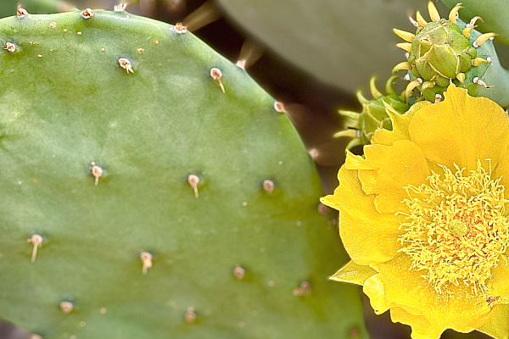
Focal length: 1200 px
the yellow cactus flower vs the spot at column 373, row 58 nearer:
The yellow cactus flower.
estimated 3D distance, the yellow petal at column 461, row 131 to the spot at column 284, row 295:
99 mm.
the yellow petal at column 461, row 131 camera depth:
345 mm.
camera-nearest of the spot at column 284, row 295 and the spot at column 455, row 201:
The spot at column 455, row 201.
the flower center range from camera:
350 mm.
